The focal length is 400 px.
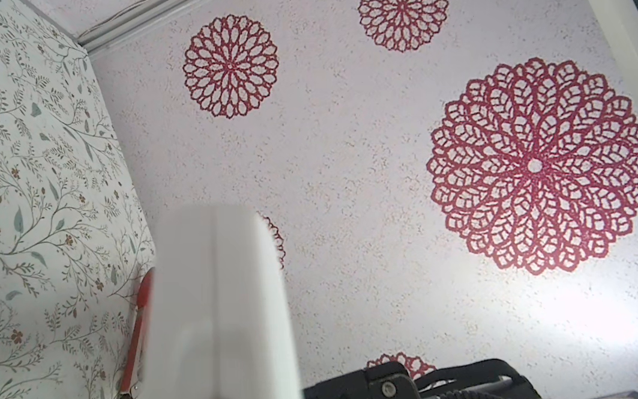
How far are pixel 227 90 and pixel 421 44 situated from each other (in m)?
0.399

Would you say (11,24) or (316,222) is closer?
(11,24)

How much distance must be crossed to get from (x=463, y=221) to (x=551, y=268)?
0.563 ft

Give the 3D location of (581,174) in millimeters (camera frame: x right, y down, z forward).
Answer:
(462, -43, 875)

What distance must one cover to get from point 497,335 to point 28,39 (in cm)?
96.9

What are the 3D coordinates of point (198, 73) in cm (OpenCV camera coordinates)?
(-26.7, -25.9, 84.2)

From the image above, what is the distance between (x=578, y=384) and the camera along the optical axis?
34.45 inches

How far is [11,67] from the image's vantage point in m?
0.473

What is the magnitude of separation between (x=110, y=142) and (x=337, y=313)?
0.563 metres

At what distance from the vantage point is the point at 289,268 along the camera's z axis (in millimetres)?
851

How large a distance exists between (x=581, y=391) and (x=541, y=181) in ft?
1.200

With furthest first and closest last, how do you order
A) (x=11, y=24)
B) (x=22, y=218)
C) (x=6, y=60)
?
(x=11, y=24) → (x=6, y=60) → (x=22, y=218)

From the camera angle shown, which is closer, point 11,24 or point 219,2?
point 11,24

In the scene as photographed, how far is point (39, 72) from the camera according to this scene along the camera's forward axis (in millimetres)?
544

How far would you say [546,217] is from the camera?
873 mm

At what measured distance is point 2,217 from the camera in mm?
363

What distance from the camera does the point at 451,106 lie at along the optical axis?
869 millimetres

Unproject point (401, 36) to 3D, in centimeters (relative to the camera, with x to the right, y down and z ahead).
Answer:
(15.2, -30.6, 86.7)

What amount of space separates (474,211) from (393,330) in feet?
0.880

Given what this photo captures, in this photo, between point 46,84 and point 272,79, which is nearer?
point 46,84

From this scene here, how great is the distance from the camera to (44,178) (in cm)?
46.4

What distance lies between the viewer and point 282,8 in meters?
0.855

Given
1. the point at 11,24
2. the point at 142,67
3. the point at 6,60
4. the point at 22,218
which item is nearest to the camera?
the point at 22,218
